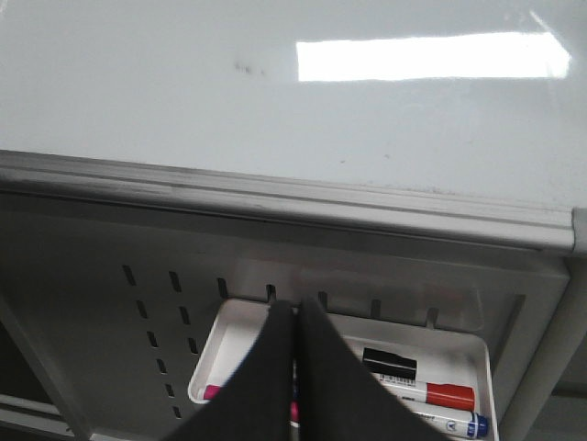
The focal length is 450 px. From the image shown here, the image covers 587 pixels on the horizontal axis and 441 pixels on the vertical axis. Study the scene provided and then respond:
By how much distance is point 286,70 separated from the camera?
240 millimetres

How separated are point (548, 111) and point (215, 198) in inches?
6.59

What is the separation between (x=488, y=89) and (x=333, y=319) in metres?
0.205

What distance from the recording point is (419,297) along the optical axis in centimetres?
32.1

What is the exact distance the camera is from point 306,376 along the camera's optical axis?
0.282ft

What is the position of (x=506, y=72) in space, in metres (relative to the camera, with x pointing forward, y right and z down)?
(0.223, 0.103, -0.068)

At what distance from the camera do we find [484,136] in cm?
21.9

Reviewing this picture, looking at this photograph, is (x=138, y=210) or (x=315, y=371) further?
(x=138, y=210)

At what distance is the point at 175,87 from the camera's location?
0.815 feet

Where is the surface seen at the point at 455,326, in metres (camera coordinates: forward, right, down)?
(0.337, 0.118, 0.086)

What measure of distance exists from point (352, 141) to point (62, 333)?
0.365 metres

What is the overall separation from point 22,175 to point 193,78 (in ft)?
0.348

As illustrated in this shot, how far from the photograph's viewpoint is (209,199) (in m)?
0.231

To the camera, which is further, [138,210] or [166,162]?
[138,210]

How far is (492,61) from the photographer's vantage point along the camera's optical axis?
22.5cm

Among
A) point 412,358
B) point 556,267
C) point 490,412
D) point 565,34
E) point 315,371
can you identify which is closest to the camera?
point 315,371

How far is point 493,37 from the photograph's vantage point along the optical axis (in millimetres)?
227

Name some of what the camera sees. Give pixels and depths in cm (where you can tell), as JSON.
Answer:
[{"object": "black cap", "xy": [389, 365], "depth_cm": 32.6}, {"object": "white tray", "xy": [240, 353]}, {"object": "red-capped marker", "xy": [430, 394], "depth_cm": 30.8}, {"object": "whiteboard", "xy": [138, 84], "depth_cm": 25.2}, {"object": "blue-capped marker", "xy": [458, 424], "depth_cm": 29.5}]
